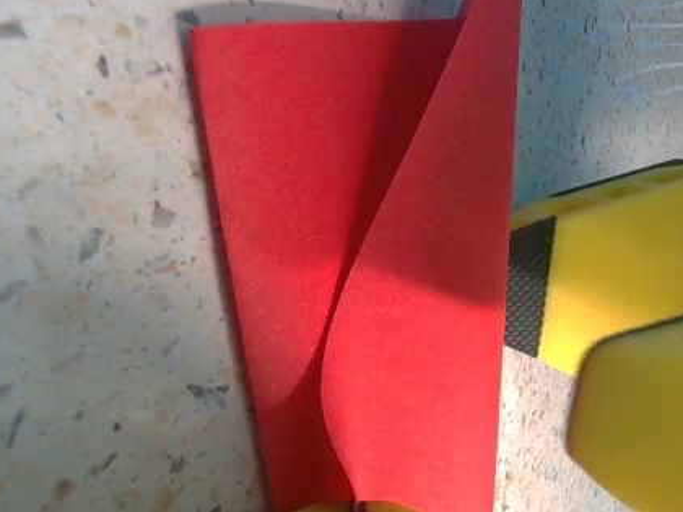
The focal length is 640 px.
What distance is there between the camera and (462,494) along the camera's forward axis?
12.1 centimetres

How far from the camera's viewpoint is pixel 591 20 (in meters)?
0.185

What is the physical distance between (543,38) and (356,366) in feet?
0.346

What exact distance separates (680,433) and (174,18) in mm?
69

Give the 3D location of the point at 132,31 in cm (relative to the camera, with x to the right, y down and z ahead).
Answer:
(-2.1, -2.3, 6.6)

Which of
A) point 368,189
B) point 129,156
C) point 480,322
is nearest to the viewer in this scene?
point 129,156

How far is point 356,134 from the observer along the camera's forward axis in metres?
0.090

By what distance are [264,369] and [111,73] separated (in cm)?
3.9

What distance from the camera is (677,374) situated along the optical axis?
6.3 centimetres

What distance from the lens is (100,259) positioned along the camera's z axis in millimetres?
64

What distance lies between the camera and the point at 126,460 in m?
0.068

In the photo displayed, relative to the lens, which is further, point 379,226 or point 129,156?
point 379,226

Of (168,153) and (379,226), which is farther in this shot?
(379,226)

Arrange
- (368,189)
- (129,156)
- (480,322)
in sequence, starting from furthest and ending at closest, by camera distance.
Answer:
(480,322)
(368,189)
(129,156)

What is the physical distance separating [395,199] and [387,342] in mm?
22

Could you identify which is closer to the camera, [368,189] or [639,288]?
[368,189]

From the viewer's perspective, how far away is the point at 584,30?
0.181 m

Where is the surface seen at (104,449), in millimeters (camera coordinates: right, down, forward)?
(-25, 21, 66)

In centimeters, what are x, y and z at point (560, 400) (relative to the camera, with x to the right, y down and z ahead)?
(6.9, 4.6, 19.5)

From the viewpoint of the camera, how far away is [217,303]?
0.254 feet

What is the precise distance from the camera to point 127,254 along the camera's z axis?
0.219 ft

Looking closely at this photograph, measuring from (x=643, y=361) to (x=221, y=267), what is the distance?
4.9 centimetres

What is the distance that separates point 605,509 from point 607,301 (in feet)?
0.592
